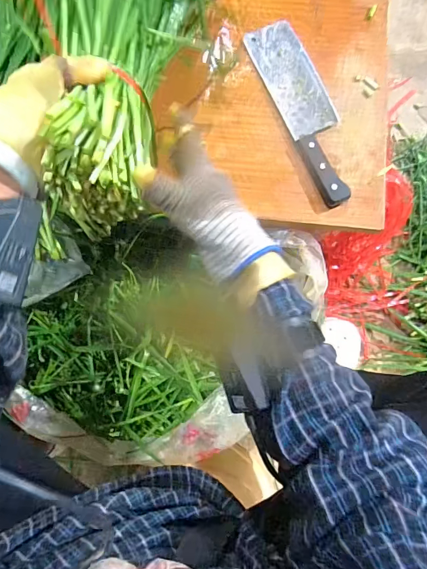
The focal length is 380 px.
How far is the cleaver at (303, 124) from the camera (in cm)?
50.6
